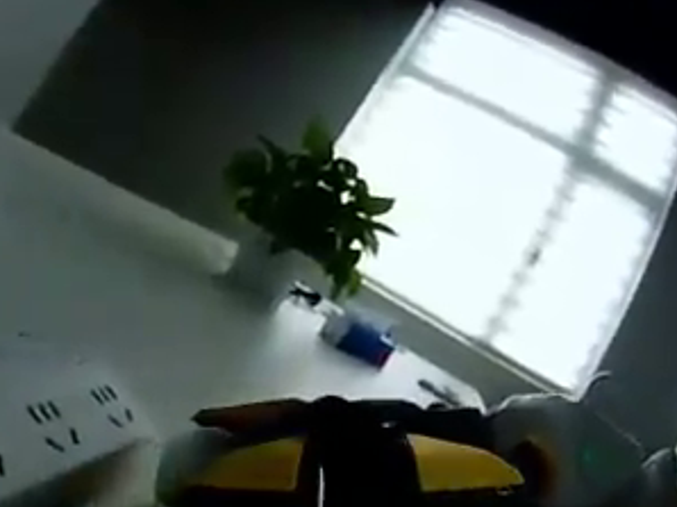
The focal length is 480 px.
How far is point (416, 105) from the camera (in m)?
2.554
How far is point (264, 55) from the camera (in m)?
2.708
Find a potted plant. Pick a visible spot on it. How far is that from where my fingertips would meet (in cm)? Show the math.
Where the fingertips would meet: pixel (334, 402), depth ≈ 12.4 cm
Potted plant: pixel (307, 201), depth ≈ 93.0 cm
Ahead = object depth − fingertip depth = 93.0 − 12.4 = 80.6 cm
Right of the fingertips ≈ -6.8 cm
Down from the fingertips ≈ -8.1 cm
Distance = √(ahead² + right² + down²) = √(80.6² + (-6.8)² + (-8.1)²) = 81.3 cm
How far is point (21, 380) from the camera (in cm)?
15.6
